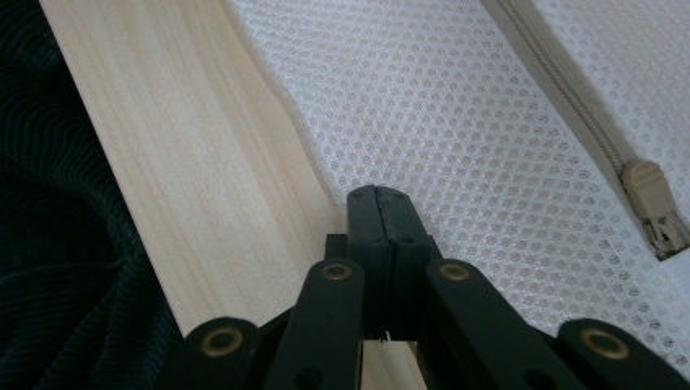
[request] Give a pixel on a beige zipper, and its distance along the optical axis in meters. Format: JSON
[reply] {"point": [586, 121], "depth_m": 0.110}
